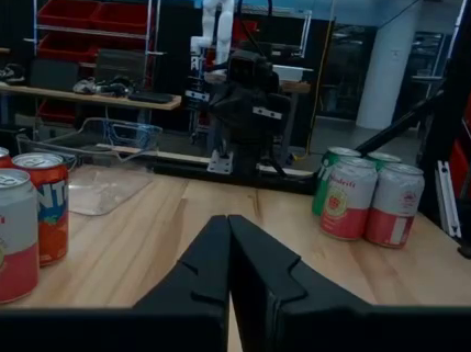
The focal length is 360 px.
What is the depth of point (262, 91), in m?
0.605
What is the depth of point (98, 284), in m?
0.391
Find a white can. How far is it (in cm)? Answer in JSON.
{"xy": [402, 183], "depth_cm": 51.3}
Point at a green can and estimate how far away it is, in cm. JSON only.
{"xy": [336, 152], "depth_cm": 58.7}
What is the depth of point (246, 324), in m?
0.083
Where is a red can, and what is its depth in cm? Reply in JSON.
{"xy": [43, 163], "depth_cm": 39.2}
